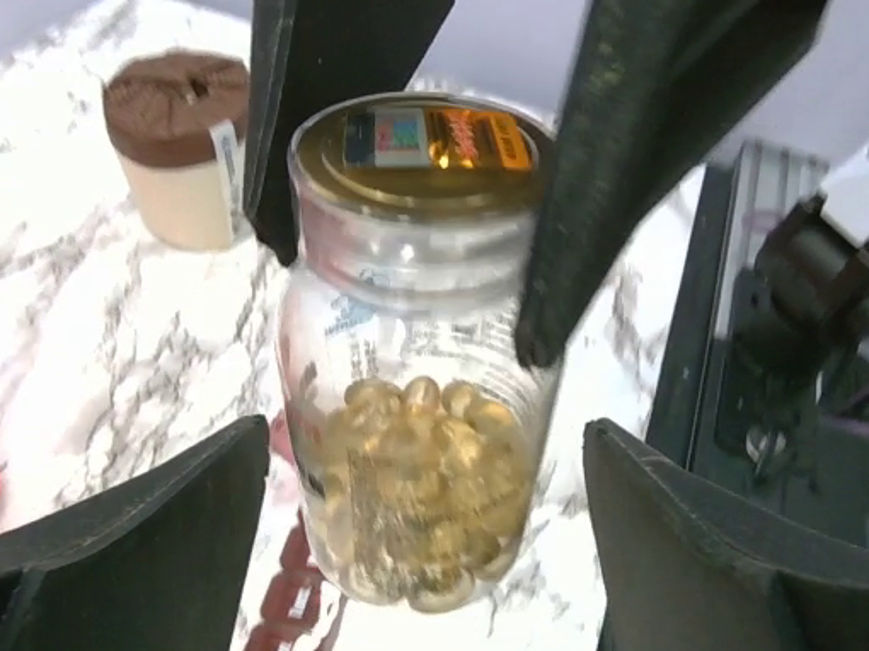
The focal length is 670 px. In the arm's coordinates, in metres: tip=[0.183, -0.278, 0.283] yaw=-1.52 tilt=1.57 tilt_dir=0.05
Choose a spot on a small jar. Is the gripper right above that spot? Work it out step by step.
Small jar: at (420, 421)
Where the gripper would land: (424, 436)
Error right in the image ≈ -0.002 m
Error up in the image ≈ -0.023 m (measured parallel to the ground, though from here the point appears above the landing spot)
Image right, in the arm's axes = (cos(yaw), sin(yaw)) = (cos(-1.52), sin(-1.52)) = (0.051, -0.999)
Image up, in the arm's axes = (-sin(yaw), cos(yaw)) = (0.999, 0.051)
Move = error right × image right + error up × image up = -0.002 × (0.051, -0.999) + (-0.023) × (0.999, 0.051) = (-0.023, 0.001) m
Goal = tip + move = (0.183, -0.278) + (-0.023, 0.001) = (0.160, -0.277) m
Length of the move = √((-0.023)² + 0.001²) = 0.023 m
Lined up (within 0.02 m)? 0.023 ≥ 0.02, so no
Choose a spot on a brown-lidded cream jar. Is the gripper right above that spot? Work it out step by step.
Brown-lidded cream jar: at (178, 104)
Where the gripper would land: (424, 436)
Error right in the image ≈ -0.174 m
Error up in the image ≈ 0.356 m
Image right, in the arm's axes = (cos(yaw), sin(yaw)) = (cos(-1.52), sin(-1.52)) = (0.051, -0.999)
Image up, in the arm's axes = (-sin(yaw), cos(yaw)) = (0.999, 0.051)
Move = error right × image right + error up × image up = -0.174 × (0.051, -0.999) + 0.356 × (0.999, 0.051) = (0.347, 0.192) m
Goal = tip + move = (0.183, -0.278) + (0.347, 0.192) = (0.530, -0.086) m
Length of the move = √(0.347² + 0.192²) = 0.397 m
Lined up (within 0.02 m)? 0.397 ≥ 0.02, so no
